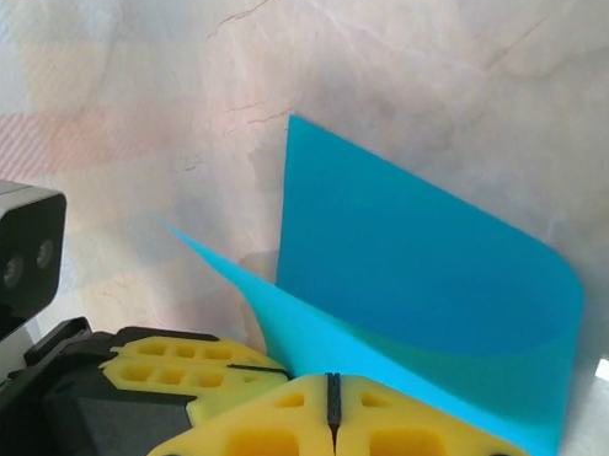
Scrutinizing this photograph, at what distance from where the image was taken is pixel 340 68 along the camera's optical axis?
119 mm

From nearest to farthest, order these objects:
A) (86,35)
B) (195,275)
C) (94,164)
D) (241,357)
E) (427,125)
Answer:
(427,125) < (241,357) < (195,275) < (86,35) < (94,164)

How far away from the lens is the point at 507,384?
104 millimetres

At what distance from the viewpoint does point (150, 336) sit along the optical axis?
19.3 centimetres

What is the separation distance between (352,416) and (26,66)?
371 millimetres

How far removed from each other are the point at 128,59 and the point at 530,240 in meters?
0.187

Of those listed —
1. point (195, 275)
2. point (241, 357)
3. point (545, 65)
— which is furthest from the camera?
point (195, 275)

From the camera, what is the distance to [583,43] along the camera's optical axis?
0.076 meters

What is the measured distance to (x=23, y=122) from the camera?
39.8 centimetres

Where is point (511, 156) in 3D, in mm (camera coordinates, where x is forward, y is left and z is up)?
(91, -40, 14)

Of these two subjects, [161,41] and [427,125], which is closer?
[427,125]

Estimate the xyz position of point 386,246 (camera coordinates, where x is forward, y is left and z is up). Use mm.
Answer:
(122, -21, -5)

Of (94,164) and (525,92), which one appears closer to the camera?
(525,92)

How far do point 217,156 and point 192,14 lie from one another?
49 mm

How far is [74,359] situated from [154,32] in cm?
12.5

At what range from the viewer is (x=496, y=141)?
9.2 centimetres

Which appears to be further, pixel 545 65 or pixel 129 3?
pixel 129 3

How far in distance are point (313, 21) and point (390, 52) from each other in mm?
27

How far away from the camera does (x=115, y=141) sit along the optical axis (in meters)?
0.253

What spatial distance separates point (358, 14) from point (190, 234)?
0.131 meters

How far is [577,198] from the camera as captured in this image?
83 millimetres

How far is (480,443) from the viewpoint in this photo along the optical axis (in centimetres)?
6.5

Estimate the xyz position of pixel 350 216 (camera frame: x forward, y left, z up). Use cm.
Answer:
(13.0, -1.2, 0.3)
